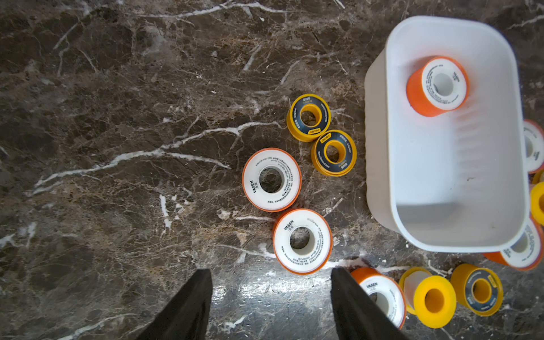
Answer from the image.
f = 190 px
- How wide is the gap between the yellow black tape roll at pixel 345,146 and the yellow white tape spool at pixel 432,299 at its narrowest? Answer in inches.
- Approx. 5.9 in
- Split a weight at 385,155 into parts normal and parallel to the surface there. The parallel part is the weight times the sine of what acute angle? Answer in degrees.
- Approx. 81°
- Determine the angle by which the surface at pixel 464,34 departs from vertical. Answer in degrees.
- Approx. 9°
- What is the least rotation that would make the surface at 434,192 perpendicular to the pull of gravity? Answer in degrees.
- Approx. 1°
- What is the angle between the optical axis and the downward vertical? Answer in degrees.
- Approx. 8°
